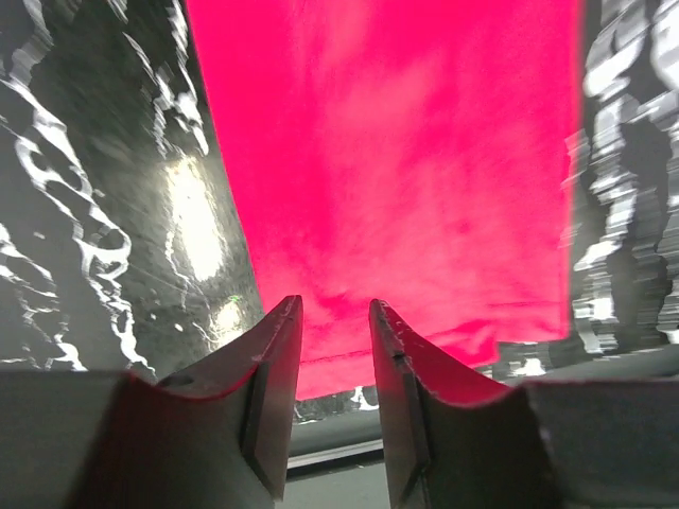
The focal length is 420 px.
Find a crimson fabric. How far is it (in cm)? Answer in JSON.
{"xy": [393, 132], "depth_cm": 21.2}
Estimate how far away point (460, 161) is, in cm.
22.2
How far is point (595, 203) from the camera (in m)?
0.242
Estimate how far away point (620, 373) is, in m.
0.280
